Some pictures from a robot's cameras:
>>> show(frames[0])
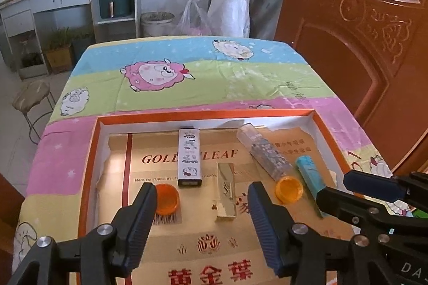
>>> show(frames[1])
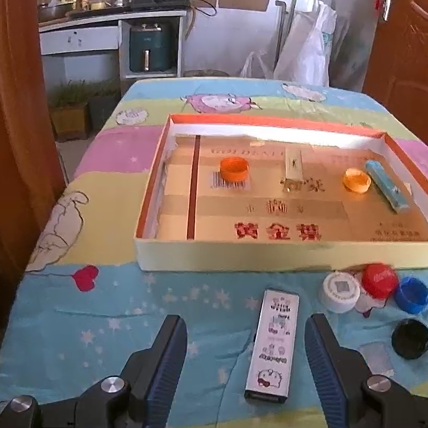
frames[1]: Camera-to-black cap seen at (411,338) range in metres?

0.200 m

